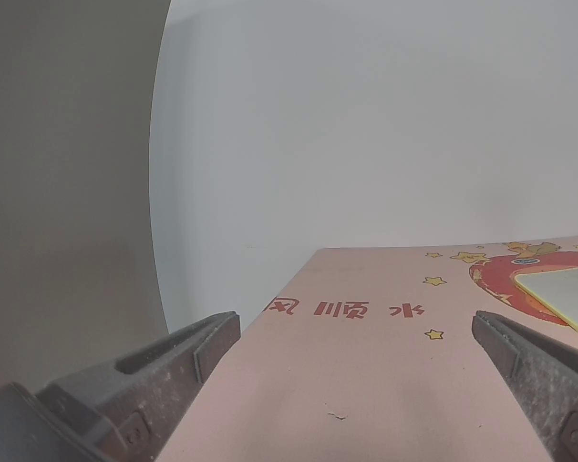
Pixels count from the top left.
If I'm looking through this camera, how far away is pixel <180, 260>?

72 centimetres

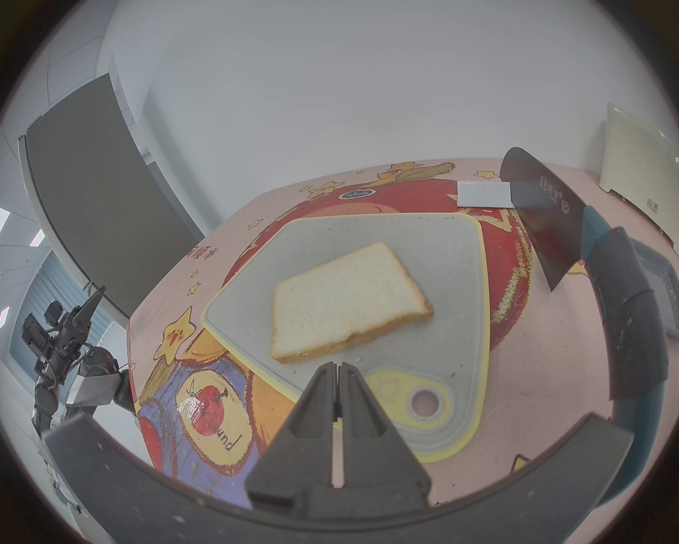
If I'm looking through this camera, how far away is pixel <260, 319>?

14 centimetres

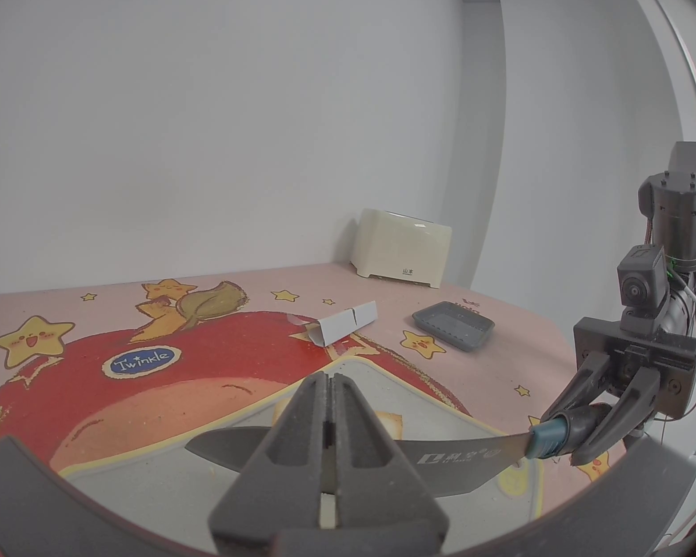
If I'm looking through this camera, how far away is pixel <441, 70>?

66 centimetres

